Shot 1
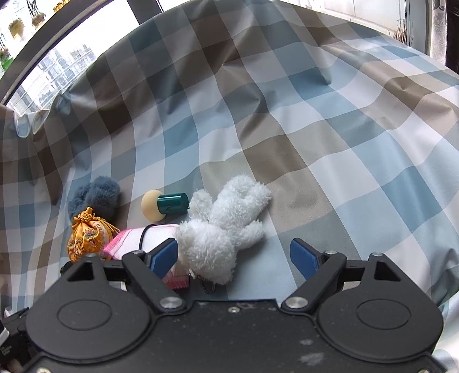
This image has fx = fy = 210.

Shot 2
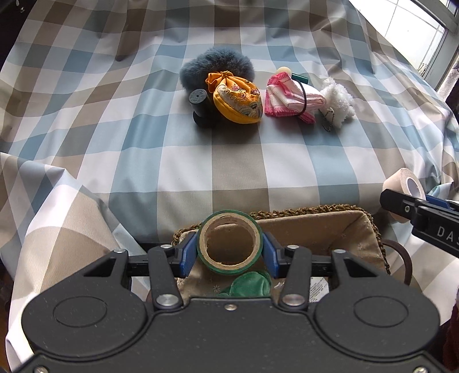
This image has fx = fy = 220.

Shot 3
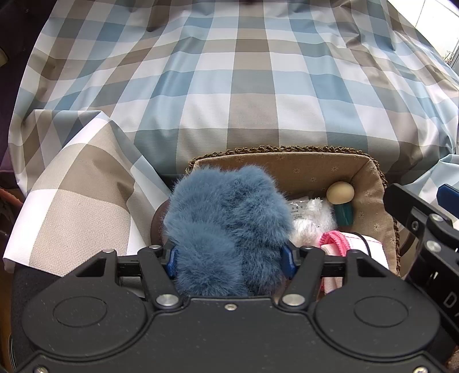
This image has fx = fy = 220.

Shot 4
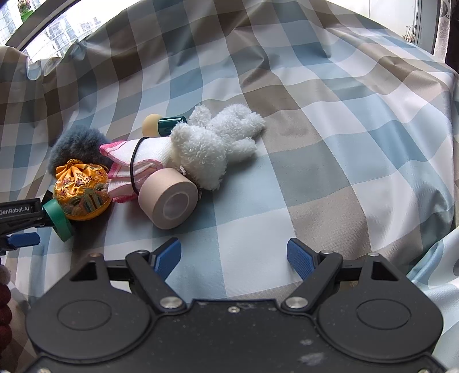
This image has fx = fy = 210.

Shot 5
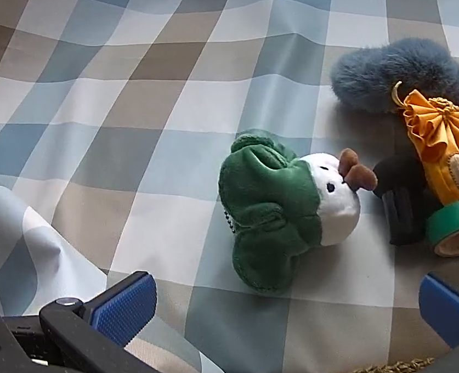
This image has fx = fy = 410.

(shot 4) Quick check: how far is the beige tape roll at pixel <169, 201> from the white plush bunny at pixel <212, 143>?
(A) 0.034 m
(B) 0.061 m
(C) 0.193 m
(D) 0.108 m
(B) 0.061 m
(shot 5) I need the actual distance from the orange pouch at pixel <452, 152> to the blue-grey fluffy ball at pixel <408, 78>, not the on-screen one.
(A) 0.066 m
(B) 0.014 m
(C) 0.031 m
(A) 0.066 m
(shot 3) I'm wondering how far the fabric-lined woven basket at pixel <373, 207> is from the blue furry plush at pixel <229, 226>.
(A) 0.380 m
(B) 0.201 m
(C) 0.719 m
(B) 0.201 m
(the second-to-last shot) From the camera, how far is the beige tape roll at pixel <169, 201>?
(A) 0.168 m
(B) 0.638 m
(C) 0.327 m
(A) 0.168 m
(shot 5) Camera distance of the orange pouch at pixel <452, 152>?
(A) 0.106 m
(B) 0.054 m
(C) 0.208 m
(C) 0.208 m
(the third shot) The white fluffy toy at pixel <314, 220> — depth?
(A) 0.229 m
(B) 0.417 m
(A) 0.229 m
